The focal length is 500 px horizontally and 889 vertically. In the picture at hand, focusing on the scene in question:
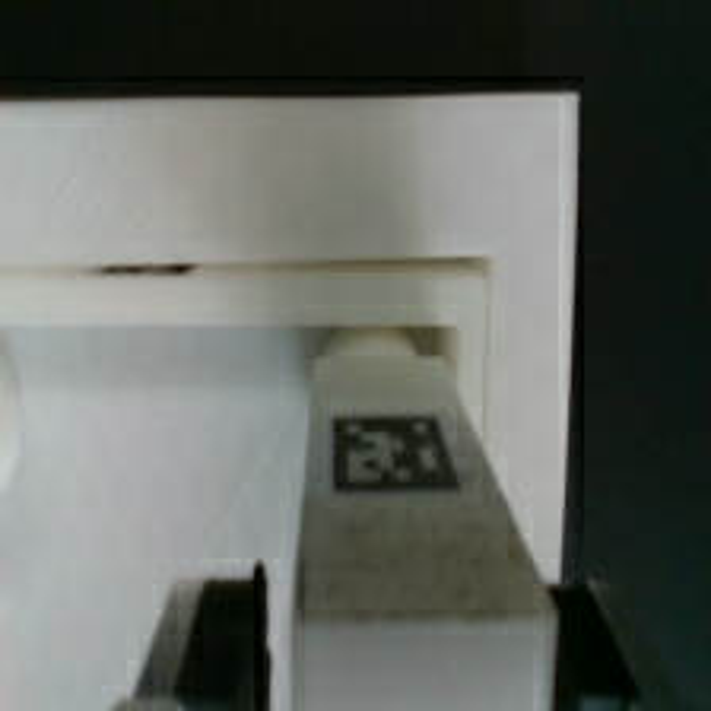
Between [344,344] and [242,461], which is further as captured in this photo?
[242,461]

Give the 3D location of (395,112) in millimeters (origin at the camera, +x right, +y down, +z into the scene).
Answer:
(8, -29, 110)

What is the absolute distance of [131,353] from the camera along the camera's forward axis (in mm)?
139

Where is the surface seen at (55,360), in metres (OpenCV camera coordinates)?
(-0.084, 0.002, 0.138)

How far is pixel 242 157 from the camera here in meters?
0.109

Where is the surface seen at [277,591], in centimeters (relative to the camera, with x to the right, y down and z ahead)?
(-2.5, 4.0, 14.9)

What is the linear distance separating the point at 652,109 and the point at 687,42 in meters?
0.014

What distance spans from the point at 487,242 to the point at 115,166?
82mm

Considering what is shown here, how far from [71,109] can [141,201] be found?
1.7 cm

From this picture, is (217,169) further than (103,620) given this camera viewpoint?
No

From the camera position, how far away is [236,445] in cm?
14.4

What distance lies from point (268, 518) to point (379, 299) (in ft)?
0.187

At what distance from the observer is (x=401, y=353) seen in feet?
0.399

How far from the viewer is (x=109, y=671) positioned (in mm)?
151

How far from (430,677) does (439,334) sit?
66 mm

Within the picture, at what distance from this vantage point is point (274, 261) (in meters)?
0.113

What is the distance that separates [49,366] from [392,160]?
0.328 feet

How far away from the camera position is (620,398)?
0.493 feet

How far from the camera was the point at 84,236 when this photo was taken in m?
0.109

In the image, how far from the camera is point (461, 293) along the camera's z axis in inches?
4.56
